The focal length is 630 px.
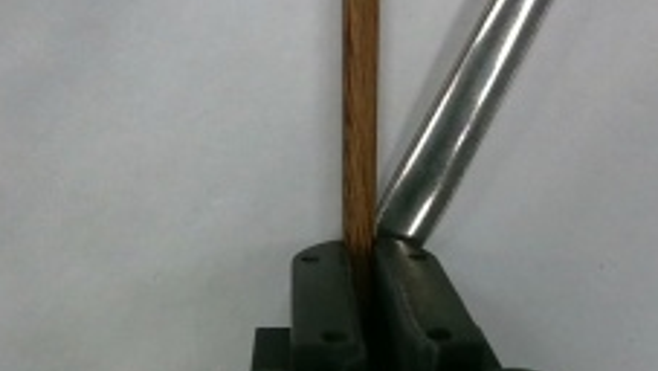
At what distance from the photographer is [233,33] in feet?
0.345

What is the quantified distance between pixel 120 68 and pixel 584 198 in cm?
8.1

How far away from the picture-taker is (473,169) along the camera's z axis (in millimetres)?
107

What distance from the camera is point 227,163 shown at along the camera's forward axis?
0.106 metres

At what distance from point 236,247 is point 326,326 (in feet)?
0.120

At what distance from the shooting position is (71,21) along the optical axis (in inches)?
4.10

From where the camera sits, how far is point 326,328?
73mm

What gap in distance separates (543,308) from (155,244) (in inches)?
2.66

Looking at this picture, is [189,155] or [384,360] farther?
[189,155]

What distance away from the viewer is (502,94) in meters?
0.107

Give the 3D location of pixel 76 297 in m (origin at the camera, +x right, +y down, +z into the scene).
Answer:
(-0.043, 0.019, 0.105)

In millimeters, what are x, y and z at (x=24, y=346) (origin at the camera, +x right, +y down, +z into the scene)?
(-53, 28, 105)

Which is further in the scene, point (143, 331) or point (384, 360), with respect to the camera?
point (143, 331)

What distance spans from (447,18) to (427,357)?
2.36 inches

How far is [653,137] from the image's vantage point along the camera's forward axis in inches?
4.27

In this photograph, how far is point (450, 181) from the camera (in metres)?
0.107

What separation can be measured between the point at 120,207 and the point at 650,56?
0.092 meters

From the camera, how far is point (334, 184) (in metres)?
0.106

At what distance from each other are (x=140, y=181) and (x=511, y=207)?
0.206ft

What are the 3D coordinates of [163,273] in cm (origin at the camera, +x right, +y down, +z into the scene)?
(-2.8, 1.5, 10.5)
